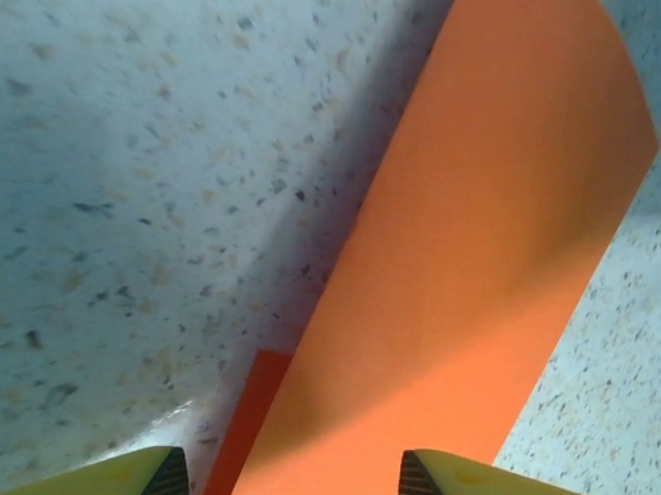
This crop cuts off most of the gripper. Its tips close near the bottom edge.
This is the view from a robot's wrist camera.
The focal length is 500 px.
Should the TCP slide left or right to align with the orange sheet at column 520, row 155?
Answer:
Right, no doubt.
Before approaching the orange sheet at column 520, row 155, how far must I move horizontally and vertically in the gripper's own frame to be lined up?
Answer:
It's 6 centimetres to the right and 5 centimetres up in the gripper's frame.
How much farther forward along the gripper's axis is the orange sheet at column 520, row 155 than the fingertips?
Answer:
Approximately 6 centimetres.
